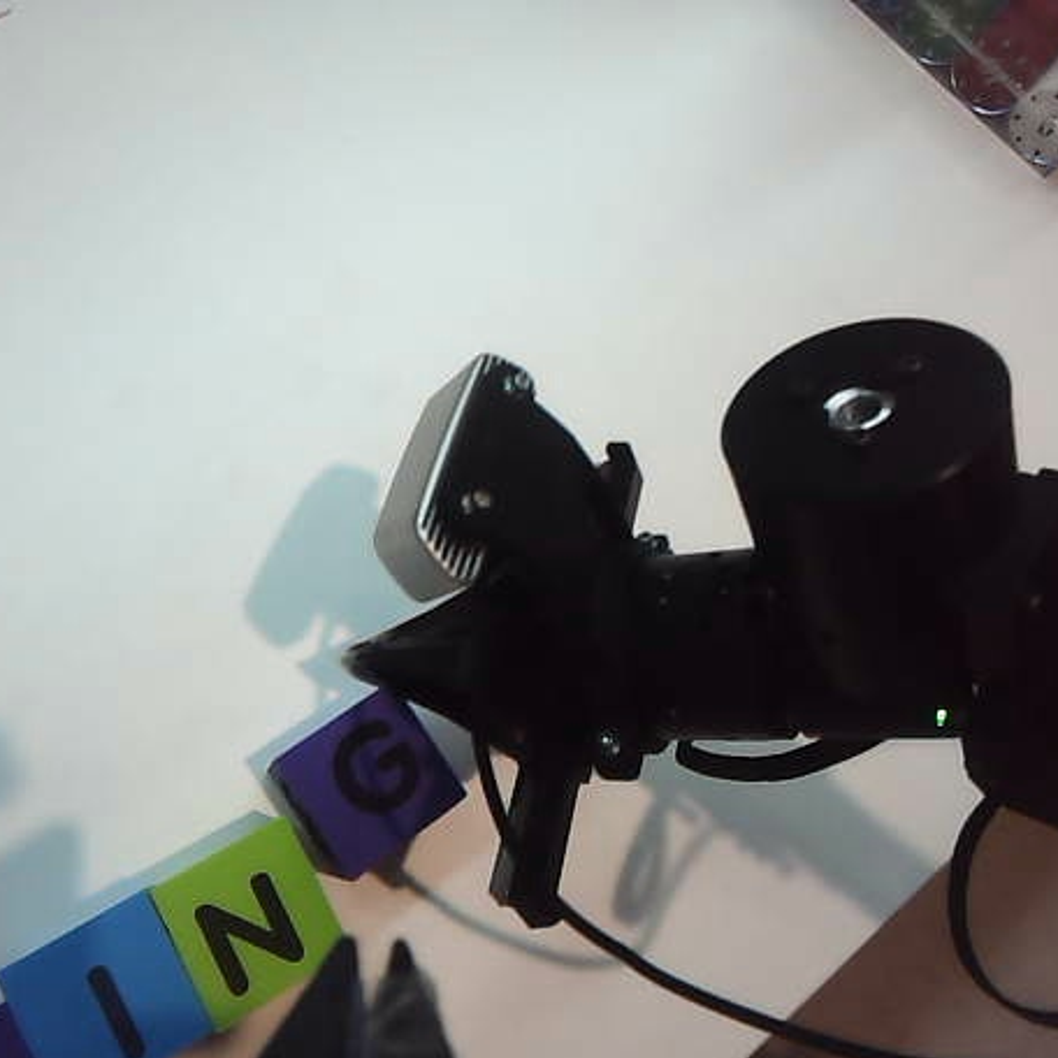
[request] Would a gripper nudging the purple block near x=367, y=778 straight to the image's closest side edge push it left or right?
[reply] Left.
[request] Would light from a torch held at the purple block near x=367, y=778 have to travel right or left across the picture to reach the blue block near x=105, y=1003?
[reply] Left.
[request] Would the blue block near x=105, y=1003 have to move leftward in the picture to reach its centre?
[reply] No.
